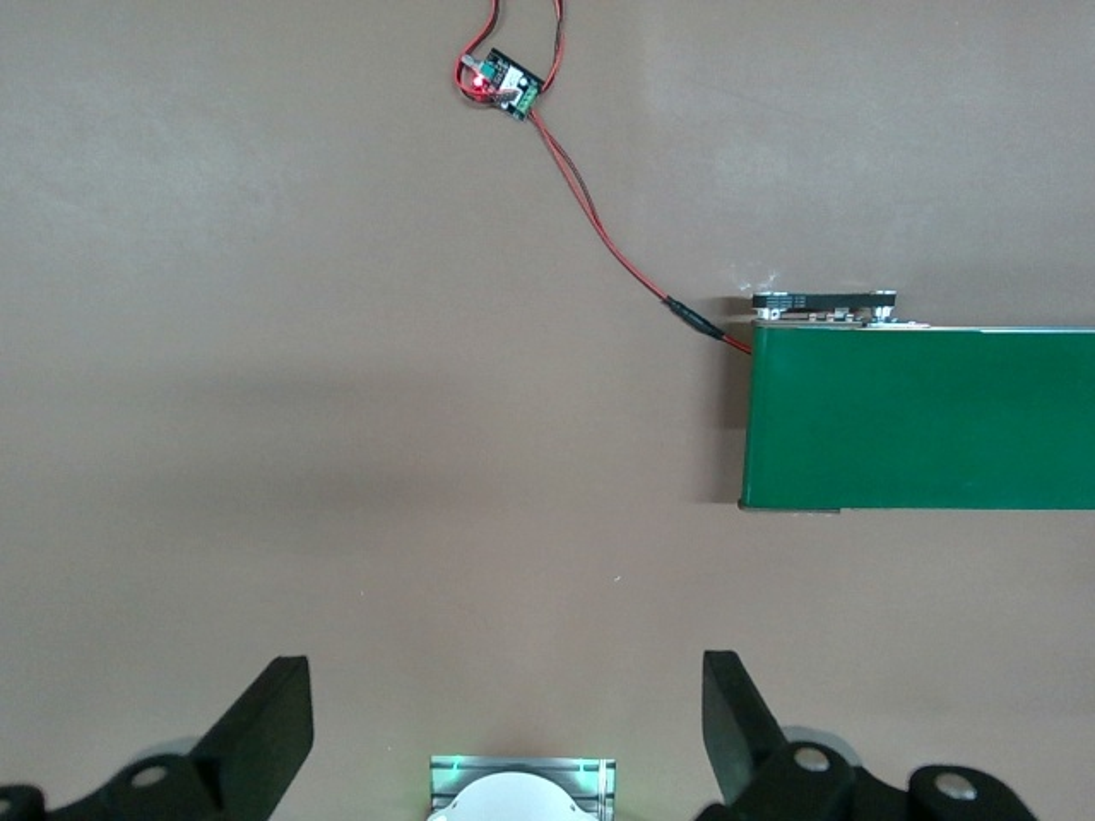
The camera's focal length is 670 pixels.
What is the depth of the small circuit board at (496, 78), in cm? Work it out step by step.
Real size ≈ 6.4 cm
Edge pixels: (465, 57), (533, 103)
Size in pixels = √((533 - 465)² + (103 - 57)²) = 82 px
Depth = focal length × real size / size in pixels = 670 × 6.4 / 82 = 52.3 cm
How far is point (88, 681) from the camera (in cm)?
67.9
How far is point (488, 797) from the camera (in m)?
0.674
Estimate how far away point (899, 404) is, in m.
0.523
